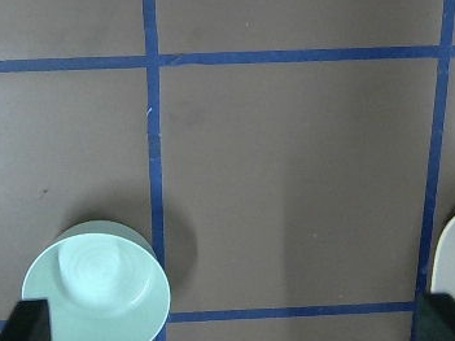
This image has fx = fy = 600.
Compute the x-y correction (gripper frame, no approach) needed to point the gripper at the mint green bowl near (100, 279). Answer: Left 8.7 cm, then down 14.5 cm.
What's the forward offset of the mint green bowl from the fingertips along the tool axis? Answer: 35.1 cm.
